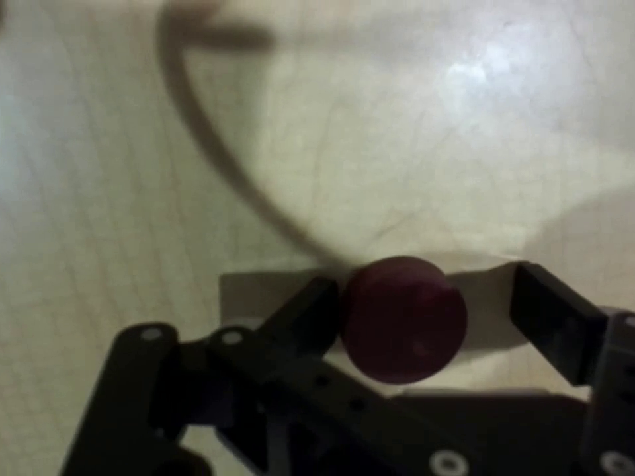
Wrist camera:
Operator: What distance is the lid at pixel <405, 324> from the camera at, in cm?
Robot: It's roughly 14.4 centimetres from the lens.
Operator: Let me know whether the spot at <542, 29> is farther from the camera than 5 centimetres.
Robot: yes
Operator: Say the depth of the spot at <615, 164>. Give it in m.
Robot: Roughly 0.151 metres from the viewpoint.
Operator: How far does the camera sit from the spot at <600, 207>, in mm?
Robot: The camera is 155 millimetres from the spot at <600, 207>.
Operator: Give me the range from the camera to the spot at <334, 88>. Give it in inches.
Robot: Depth: 5.3 inches.
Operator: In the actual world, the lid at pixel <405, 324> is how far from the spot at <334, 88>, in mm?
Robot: Straight line: 71 millimetres.
